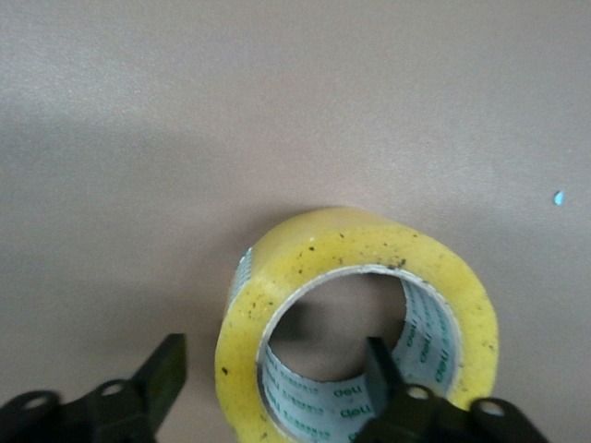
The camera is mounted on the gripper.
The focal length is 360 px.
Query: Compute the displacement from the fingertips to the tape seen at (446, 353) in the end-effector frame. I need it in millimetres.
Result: Approximately 71 millimeters right, 11 millimeters up and 17 millimeters back.
